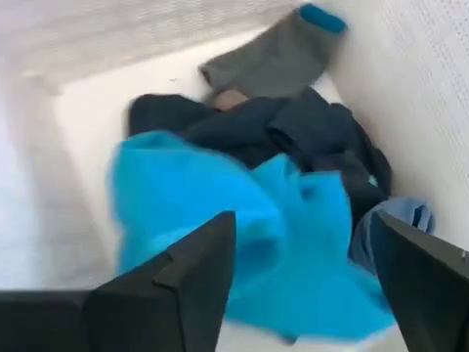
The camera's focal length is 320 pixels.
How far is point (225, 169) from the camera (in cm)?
15.6
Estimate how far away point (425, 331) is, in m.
0.075
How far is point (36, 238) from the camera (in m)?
0.191
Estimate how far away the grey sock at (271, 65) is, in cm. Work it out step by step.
Actual span ≈ 14.2 cm
Endpoints: (209, 103), (345, 22)
Span in pixels = √((345 - 209)² + (103 - 22)²) = 158 px
Depth = focal length × actual span / span in pixels = 320 × 14.2 / 158 = 28.8 cm
